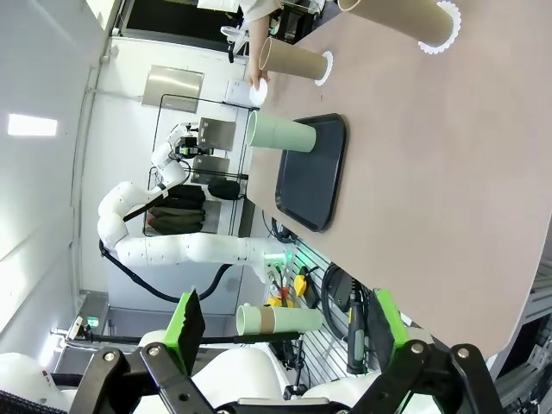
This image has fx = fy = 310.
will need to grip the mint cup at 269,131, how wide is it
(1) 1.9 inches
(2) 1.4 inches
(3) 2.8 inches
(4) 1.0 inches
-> (3)
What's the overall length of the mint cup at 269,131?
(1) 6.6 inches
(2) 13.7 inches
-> (1)
